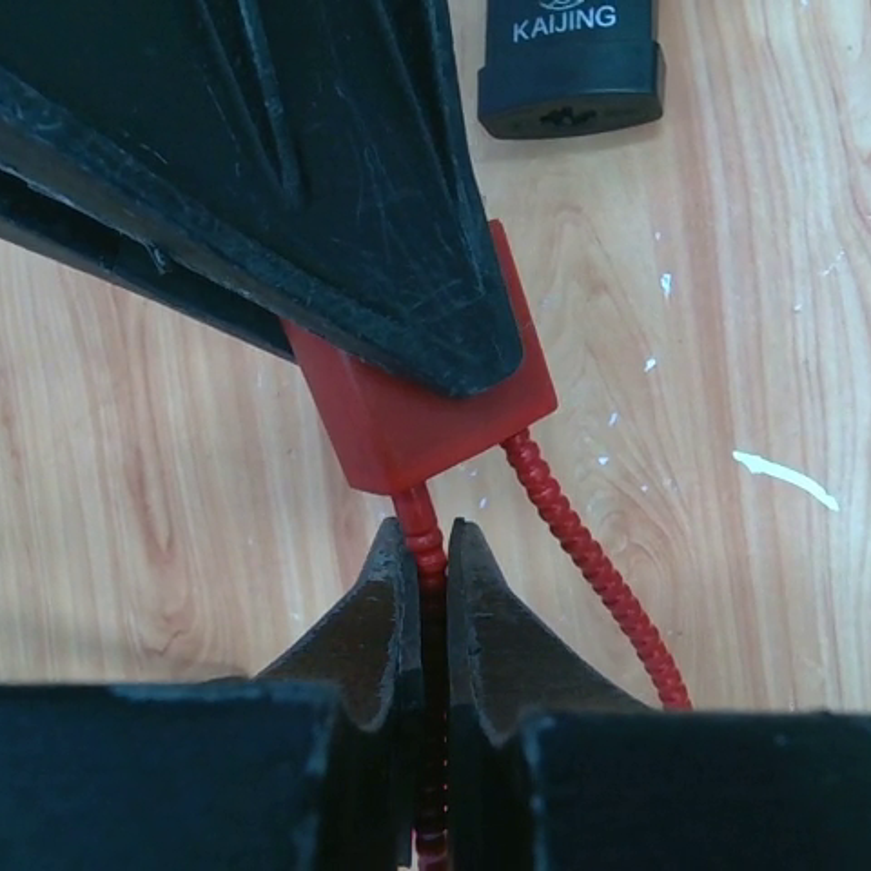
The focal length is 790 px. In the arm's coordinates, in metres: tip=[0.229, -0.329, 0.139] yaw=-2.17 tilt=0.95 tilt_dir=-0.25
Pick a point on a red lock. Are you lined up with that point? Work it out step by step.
Red lock: at (427, 409)
Going straight down, the gripper lands at: (599, 491)
Gap right in the picture ~ 0.016 m (measured parallel to the ground, though from here the point appears left of the landing spot)
Gap up in the picture ~ 0.023 m
Picture right, in the arm's axes = (cos(yaw), sin(yaw)) = (cos(-2.17), sin(-2.17)) = (-0.564, -0.826)
Picture up, in the arm's axes = (-sin(yaw), cos(yaw)) = (0.826, -0.564)
Move = gap right * picture right + gap up * picture up = 0.016 * (-0.564, -0.826) + 0.023 * (0.826, -0.564) = (0.010, -0.026) m
Target = tip + move = (0.229, -0.329) + (0.010, -0.026) = (0.239, -0.355) m
Length of the move = sqrt(0.010**2 + (-0.026)**2) = 0.028 m
Lined up (within 0.02 m)? 0.028 >= 0.02, so no
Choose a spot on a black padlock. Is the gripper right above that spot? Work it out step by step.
Black padlock: at (567, 62)
Going straight down, the gripper lands at: (599, 491)
Gap right in the picture ~ -0.004 m
Gap up in the picture ~ 0.130 m
Picture right, in the arm's axes = (cos(yaw), sin(yaw)) = (cos(-2.17), sin(-2.17)) = (-0.564, -0.826)
Picture up, in the arm's axes = (-sin(yaw), cos(yaw)) = (0.826, -0.564)
Move = gap right * picture right + gap up * picture up = -0.004 * (-0.564, -0.826) + 0.130 * (0.826, -0.564) = (0.110, -0.070) m
Target = tip + move = (0.229, -0.329) + (0.110, -0.070) = (0.339, -0.399) m
Length of the move = sqrt(0.110**2 + (-0.070)**2) = 0.130 m
Lined up (within 0.02 m)? 0.130 >= 0.02, so no
